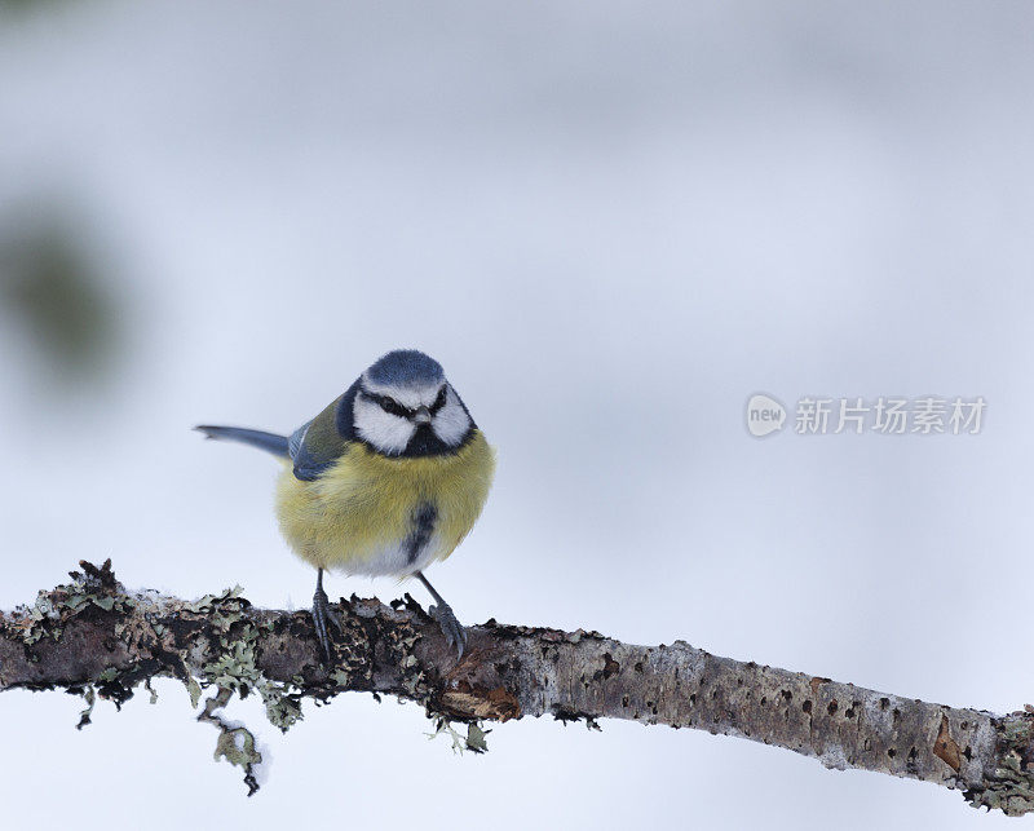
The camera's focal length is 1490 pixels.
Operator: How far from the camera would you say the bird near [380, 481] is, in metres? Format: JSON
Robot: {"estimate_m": 0.361}
